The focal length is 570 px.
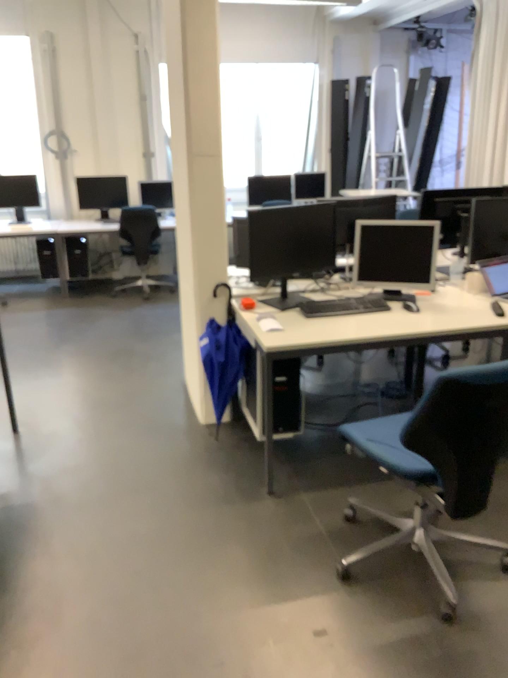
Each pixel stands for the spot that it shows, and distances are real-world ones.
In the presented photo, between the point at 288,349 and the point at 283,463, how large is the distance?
0.71 m

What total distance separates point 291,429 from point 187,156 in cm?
146

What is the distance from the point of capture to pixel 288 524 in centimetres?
241

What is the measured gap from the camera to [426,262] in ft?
9.90

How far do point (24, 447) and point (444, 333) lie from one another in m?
2.25

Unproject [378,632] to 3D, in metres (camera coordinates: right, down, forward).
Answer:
(0.41, 0.99, 1.88)

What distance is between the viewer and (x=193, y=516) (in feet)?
8.11

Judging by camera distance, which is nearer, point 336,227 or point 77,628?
point 77,628

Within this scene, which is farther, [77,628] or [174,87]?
[174,87]

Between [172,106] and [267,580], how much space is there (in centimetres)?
221

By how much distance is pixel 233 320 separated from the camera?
9.84 feet

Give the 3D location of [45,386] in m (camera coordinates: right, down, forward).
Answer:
(-1.40, 0.37, 3.84)

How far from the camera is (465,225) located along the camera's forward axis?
3.30 meters

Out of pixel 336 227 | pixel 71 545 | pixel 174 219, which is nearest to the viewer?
pixel 71 545

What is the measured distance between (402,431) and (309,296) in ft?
4.08

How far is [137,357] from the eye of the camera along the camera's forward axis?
14.3 feet

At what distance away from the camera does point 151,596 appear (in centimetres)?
205

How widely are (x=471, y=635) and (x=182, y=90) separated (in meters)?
2.57

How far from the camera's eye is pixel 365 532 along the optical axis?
2.36m

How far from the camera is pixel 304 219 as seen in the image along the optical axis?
2.96 metres

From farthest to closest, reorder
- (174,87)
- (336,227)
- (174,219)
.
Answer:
(336,227)
(174,219)
(174,87)

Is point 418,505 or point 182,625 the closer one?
point 182,625

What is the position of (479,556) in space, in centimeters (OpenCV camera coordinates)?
(89, 89, 225)
